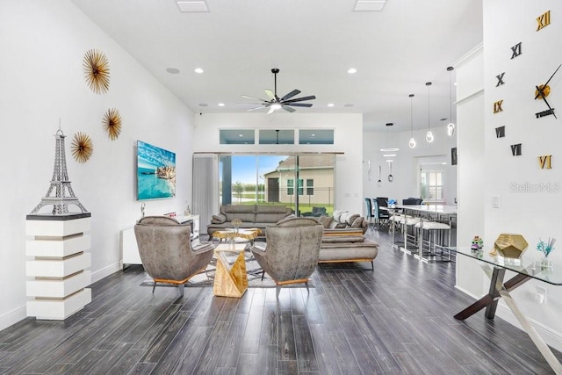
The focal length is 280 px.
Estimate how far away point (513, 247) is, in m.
2.277
